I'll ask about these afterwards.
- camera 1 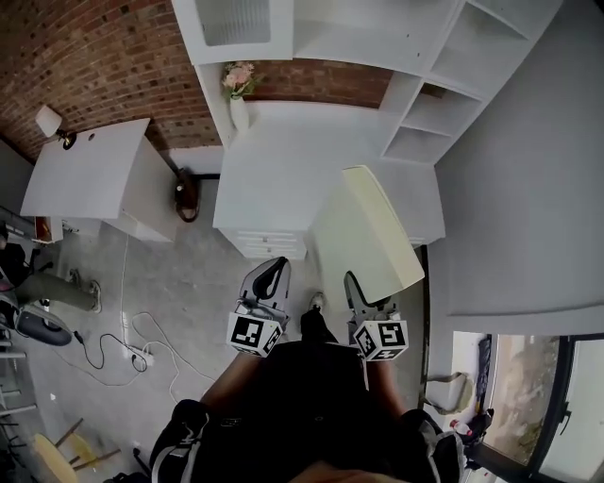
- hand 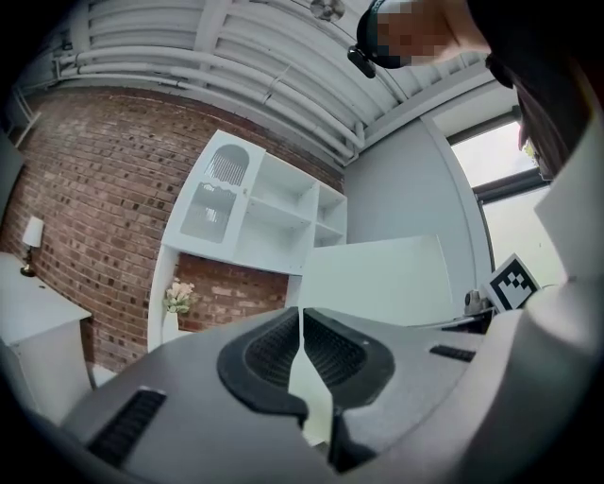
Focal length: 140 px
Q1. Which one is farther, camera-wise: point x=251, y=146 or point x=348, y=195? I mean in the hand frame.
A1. point x=348, y=195

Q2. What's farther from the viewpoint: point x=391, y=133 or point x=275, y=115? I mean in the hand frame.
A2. point x=391, y=133

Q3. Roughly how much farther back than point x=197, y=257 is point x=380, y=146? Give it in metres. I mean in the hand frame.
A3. 0.618 m

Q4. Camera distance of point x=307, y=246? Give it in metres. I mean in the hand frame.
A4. 0.843 m

